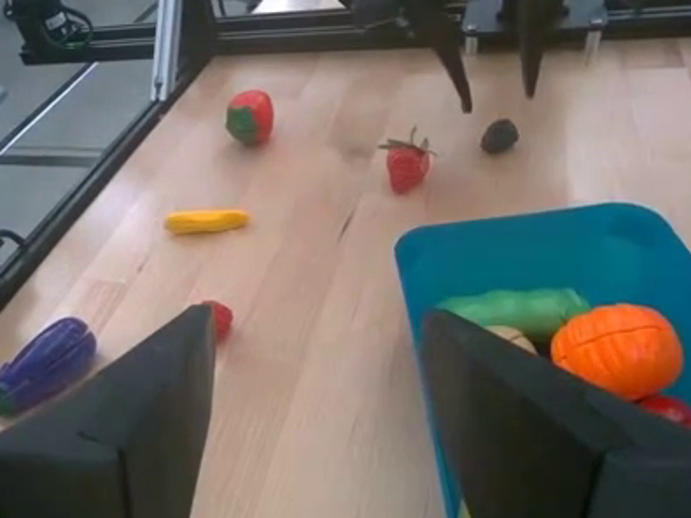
1. If one person said the orange pumpkin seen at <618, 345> is left of the small red tomato seen at <252, 105> and another said the small red tomato seen at <252, 105> is left of the orange pumpkin, which claim would be wrong, the second claim or the first claim?
the first claim
2. If a vertical crop line were drawn between the small red tomato seen at <252, 105> and the orange pumpkin, which side, right or left, should you keep to retain the orange pumpkin?
right
3. Starting a slow upward pan at the bottom of the picture, which would a viewer see before the other: the small red tomato seen at <252, 105> or the orange pumpkin?
the orange pumpkin
